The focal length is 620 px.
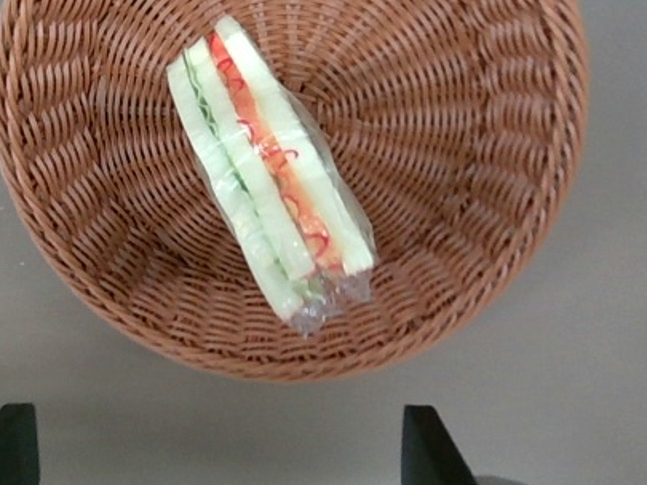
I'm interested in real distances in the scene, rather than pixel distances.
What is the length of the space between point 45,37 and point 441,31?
201 mm

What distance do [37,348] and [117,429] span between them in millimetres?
83

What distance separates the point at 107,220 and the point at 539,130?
23.8cm

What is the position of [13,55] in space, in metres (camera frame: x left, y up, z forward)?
(0.146, 0.088, 0.276)

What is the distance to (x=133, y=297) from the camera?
0.34 metres

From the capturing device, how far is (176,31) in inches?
12.49

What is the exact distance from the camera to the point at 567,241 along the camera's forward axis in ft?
1.31

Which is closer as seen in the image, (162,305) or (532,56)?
(532,56)

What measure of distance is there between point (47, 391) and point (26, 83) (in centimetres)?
22.9

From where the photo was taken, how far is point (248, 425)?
1.449 feet

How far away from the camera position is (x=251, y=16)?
31.8cm

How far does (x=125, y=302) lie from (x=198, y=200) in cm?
7.1

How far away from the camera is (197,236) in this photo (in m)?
0.36

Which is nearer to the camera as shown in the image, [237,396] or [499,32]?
[499,32]

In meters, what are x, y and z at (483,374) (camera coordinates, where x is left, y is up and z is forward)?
(-0.107, -0.089, 0.436)

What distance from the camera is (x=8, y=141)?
0.29m

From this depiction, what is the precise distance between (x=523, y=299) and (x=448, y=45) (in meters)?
0.18

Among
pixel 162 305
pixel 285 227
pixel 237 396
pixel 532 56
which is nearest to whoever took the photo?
pixel 285 227

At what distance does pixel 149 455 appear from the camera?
0.45 m

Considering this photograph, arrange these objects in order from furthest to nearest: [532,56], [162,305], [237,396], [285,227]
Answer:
[237,396] → [162,305] → [532,56] → [285,227]

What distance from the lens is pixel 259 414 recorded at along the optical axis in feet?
1.44

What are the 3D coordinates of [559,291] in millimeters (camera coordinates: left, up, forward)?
(-151, -31, 414)
